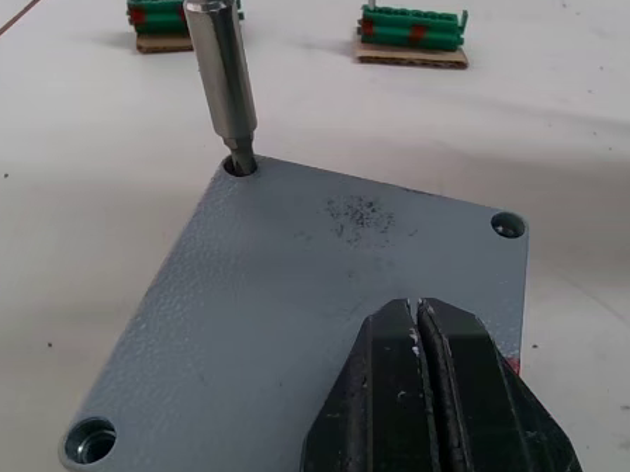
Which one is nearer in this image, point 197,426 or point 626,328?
point 197,426

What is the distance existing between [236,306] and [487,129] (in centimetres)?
15.4

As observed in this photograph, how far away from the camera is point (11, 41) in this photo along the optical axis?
0.252 meters

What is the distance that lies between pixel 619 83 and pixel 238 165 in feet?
0.666

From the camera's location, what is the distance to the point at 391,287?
10.9 centimetres

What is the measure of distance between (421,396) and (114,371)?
2.18 inches

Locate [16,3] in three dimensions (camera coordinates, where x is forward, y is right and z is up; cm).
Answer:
(27.1, -13.6, 10.6)

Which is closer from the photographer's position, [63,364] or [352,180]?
[352,180]

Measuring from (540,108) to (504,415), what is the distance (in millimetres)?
198

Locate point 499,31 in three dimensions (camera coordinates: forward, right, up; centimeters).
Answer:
(26.7, 9.0, 9.9)

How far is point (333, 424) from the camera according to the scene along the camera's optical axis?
74mm

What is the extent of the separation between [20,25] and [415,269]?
0.232 m

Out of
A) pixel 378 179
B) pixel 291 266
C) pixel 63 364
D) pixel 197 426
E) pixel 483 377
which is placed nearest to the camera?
pixel 483 377

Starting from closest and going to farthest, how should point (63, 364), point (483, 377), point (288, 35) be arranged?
point (483, 377)
point (63, 364)
point (288, 35)

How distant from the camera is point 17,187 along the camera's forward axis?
0.198 meters

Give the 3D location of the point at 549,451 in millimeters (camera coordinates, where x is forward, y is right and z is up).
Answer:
(61, 27, -25)

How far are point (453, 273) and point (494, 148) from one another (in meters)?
0.119

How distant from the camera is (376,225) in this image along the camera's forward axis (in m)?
0.119

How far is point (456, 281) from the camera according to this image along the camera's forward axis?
0.363 ft

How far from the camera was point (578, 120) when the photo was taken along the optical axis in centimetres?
22.7

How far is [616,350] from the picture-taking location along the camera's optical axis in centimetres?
15.7

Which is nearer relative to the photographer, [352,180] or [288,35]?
[352,180]

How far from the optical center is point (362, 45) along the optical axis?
9.89 inches
